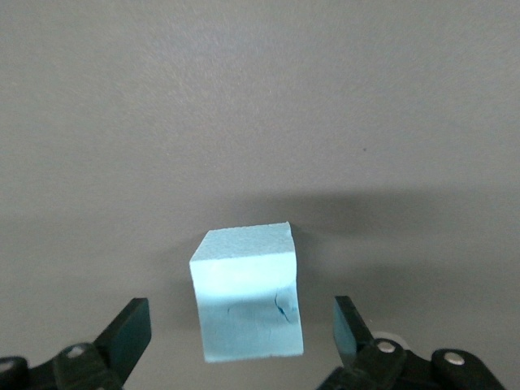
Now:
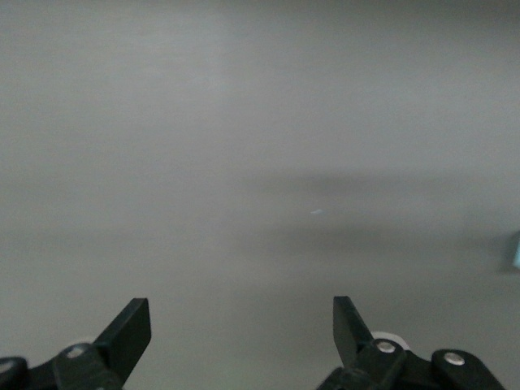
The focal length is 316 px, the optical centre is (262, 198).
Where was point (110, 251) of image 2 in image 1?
[182, 318]
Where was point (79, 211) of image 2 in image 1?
[121, 238]
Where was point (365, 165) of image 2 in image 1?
out of view
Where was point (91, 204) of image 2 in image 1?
[146, 221]
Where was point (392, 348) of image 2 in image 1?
on the gripper
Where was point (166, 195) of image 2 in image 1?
[304, 194]
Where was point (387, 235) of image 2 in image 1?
out of view
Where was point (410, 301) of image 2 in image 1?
out of view
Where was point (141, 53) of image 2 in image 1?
out of view
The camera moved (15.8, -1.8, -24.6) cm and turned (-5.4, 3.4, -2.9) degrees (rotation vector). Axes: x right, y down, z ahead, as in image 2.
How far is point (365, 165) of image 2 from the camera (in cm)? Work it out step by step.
Match in image 1: out of view, so can't triangulate
Estimated depth: about 45.5 cm
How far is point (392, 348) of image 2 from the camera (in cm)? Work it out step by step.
Match in image 1: it moves with the camera, so can't triangulate
Estimated depth: about 10.3 cm
